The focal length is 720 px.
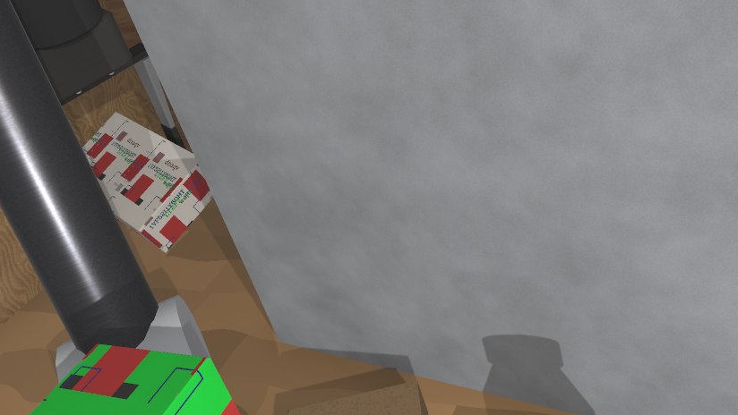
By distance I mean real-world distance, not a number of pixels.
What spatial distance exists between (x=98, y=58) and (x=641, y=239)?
0.482m

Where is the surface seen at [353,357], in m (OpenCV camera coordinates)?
(-0.012, 0.116, 0.559)

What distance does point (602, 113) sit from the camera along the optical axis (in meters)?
0.329

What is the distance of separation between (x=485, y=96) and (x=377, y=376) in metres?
0.262

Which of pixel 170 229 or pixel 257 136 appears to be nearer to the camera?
pixel 257 136

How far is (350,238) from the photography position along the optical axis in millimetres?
477

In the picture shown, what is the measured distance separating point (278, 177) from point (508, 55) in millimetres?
197

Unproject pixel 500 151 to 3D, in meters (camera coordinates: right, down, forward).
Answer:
(0.068, -0.029, 0.371)

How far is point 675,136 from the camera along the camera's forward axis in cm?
31.6

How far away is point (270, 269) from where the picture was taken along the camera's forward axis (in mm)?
549

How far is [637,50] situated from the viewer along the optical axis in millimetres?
303

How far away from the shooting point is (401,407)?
1.517ft

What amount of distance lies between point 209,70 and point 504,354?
0.261 metres

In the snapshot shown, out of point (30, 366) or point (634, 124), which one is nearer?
point (634, 124)

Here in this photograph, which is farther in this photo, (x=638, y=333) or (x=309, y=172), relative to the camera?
(x=309, y=172)

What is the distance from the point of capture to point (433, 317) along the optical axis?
47.9cm

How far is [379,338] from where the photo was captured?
526mm
